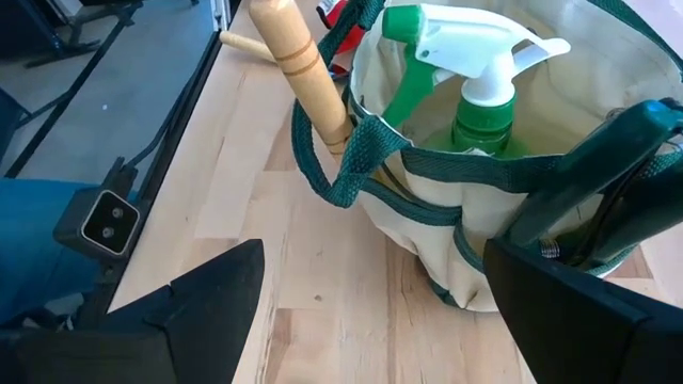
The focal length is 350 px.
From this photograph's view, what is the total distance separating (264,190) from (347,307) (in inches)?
5.28

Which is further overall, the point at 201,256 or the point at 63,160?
the point at 63,160

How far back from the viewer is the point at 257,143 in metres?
0.354

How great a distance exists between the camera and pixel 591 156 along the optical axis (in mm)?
110

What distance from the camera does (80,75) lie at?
6.546 feet

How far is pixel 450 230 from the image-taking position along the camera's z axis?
0.169 m

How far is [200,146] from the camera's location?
36.2cm

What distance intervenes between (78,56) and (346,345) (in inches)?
106.09

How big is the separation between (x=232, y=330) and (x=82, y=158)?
6.406ft

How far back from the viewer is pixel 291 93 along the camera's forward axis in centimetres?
39.0

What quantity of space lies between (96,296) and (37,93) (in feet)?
7.785

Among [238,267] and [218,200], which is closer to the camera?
[238,267]

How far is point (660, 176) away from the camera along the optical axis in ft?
0.362

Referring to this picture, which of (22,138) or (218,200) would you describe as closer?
(218,200)

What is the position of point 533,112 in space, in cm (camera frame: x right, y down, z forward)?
(11.4, -4.9, 21.3)

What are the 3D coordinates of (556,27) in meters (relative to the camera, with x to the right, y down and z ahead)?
(0.116, -0.092, 0.190)

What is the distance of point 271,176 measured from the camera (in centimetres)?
32.8

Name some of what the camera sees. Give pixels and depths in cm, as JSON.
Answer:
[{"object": "wooden handle", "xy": [300, 58], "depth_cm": 11.6}]
